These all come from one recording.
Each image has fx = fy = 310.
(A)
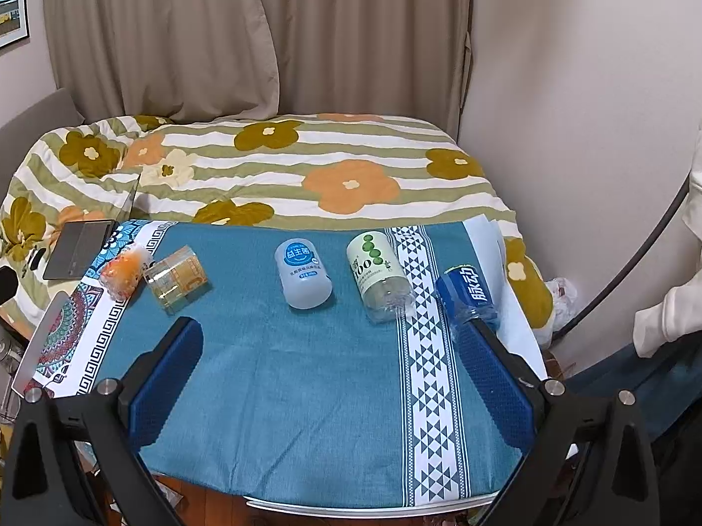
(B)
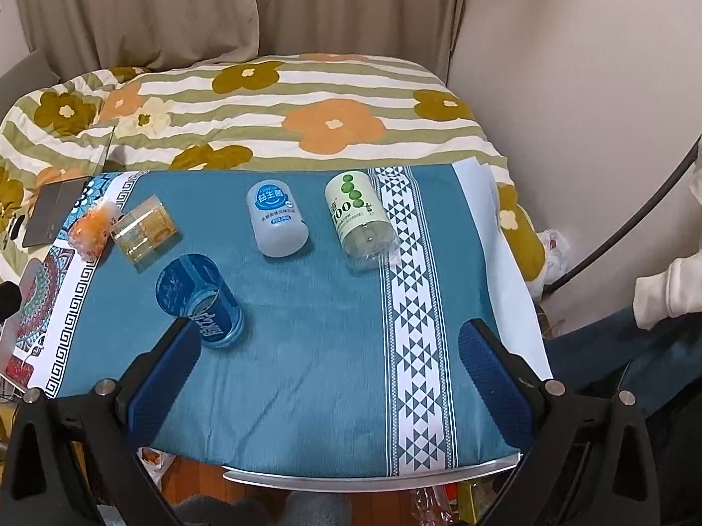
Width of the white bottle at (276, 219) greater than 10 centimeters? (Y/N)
N

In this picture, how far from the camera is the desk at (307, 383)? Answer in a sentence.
The distance between the camera and the desk at (307, 383) comes out to 27.2 centimeters.

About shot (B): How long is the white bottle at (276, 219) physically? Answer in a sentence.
Judging from the image, the white bottle at (276, 219) is about 9.2 centimeters long.

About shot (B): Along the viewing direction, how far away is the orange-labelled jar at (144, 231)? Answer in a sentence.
The distance between the lens and the orange-labelled jar at (144, 231) is 32.2 centimeters.

